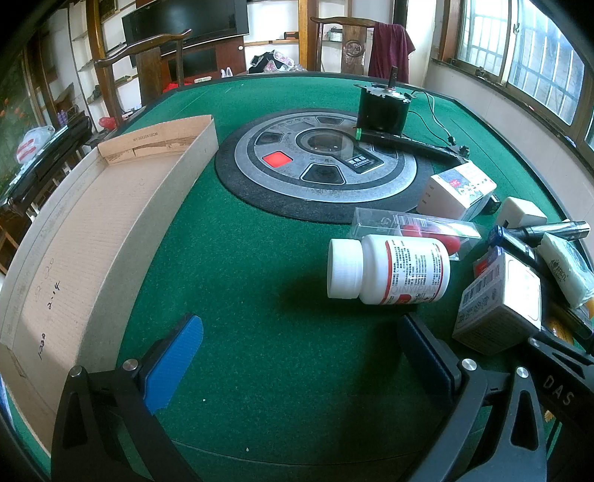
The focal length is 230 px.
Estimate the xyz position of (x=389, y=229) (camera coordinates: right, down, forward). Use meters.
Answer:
(0.052, -0.007, 0.121)

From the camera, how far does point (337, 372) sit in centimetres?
9.5

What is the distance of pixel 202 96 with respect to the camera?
38.9cm

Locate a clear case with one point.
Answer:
(412, 230)

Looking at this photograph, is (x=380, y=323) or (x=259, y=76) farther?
(x=259, y=76)

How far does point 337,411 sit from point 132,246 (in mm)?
140

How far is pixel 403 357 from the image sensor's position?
9.7 centimetres

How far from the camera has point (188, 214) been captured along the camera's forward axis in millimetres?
162

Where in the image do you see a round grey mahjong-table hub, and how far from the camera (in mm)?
(319, 159), 199 mm

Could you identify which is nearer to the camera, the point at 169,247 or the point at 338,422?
the point at 338,422

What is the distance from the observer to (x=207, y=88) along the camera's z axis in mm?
439

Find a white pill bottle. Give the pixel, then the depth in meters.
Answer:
(390, 273), 0.091 meters

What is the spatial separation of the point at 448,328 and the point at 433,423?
5.5cm

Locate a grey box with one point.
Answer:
(498, 300)

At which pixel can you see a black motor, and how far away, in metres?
[382, 107], 0.199 metres

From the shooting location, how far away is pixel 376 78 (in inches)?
18.52

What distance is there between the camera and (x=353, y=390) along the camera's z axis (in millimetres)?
89

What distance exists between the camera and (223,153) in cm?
21.4

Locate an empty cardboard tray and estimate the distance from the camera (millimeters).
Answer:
[110,207], 170 millimeters

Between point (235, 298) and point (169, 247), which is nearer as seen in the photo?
point (235, 298)

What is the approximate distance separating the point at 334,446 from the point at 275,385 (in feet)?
0.138

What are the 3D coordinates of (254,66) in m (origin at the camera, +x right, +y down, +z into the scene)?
(-0.335, -1.383, 1.401)

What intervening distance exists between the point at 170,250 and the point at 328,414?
0.453ft
